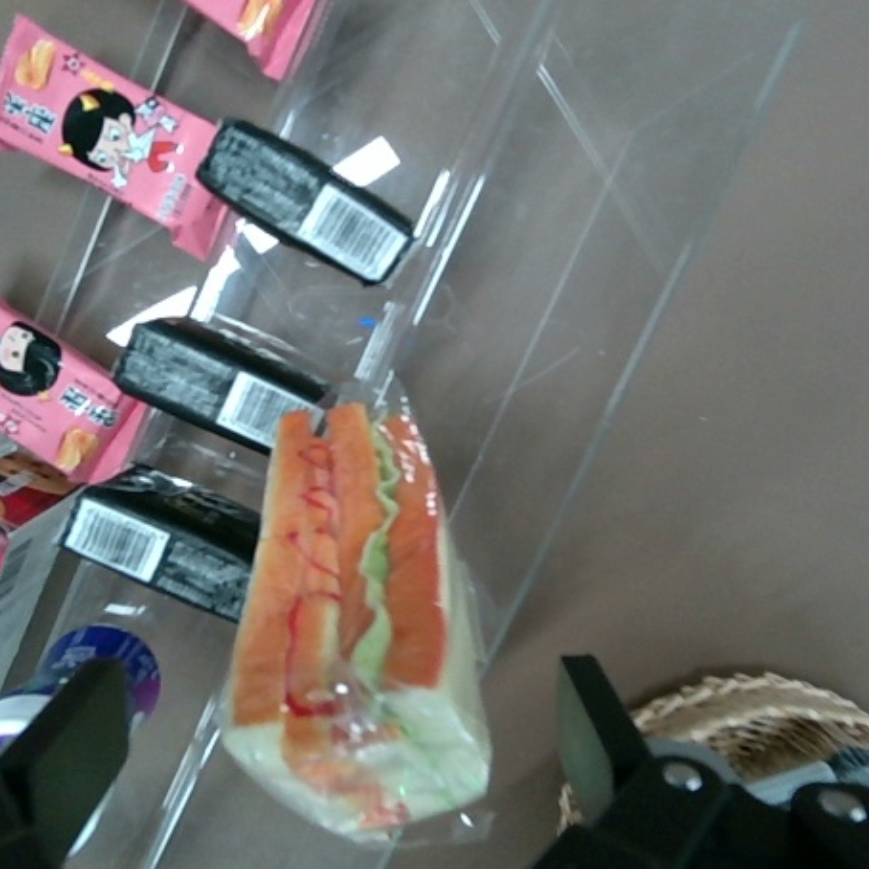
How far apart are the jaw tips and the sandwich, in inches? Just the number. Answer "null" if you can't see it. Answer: 0.4
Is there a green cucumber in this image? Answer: no
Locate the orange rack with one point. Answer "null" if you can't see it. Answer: null
